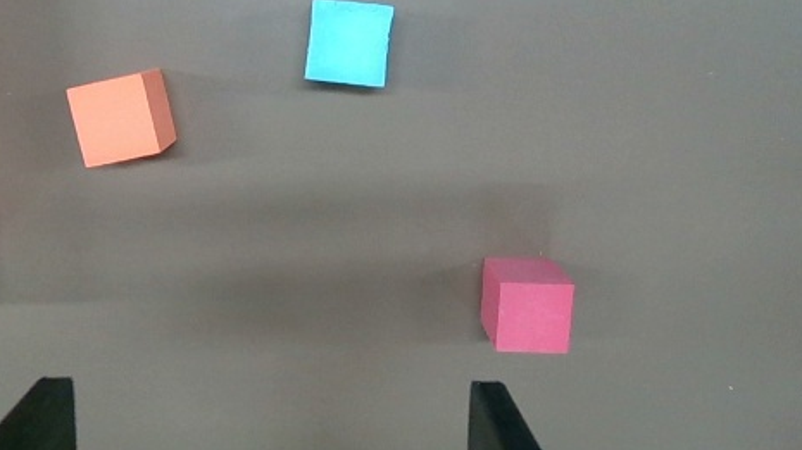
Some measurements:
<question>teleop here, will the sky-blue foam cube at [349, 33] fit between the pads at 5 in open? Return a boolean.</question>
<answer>true</answer>
